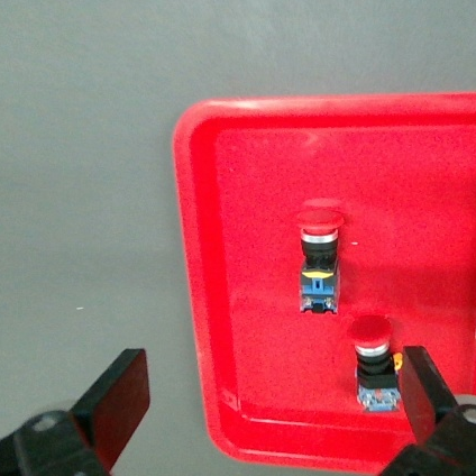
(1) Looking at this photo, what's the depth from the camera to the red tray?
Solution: It's about 13.2 inches away.
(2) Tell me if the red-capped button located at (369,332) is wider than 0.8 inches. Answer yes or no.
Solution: Yes.
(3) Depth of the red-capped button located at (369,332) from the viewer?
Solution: I'd estimate 14.3 inches.
